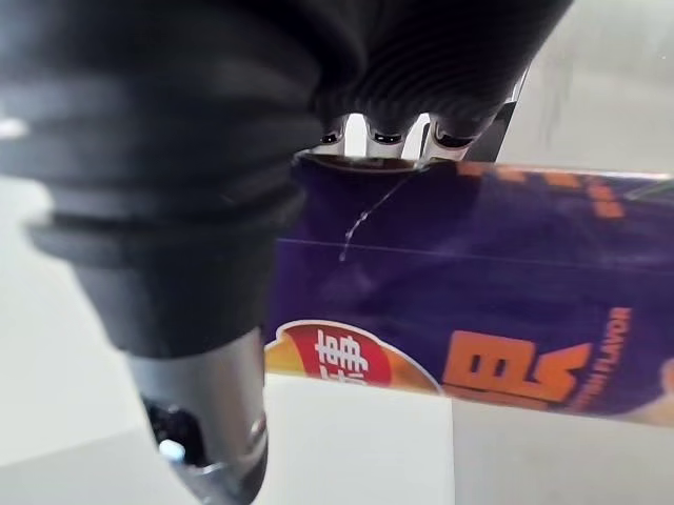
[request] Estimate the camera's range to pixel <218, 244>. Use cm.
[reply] 5.2 cm
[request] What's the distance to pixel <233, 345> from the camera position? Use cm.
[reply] 6.2 cm
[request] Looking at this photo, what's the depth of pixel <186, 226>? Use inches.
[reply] 1.9 in
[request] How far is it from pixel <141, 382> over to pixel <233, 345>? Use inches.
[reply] 0.8 in
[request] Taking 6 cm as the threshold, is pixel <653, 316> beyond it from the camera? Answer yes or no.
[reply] Yes
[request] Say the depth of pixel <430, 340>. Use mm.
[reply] 89 mm
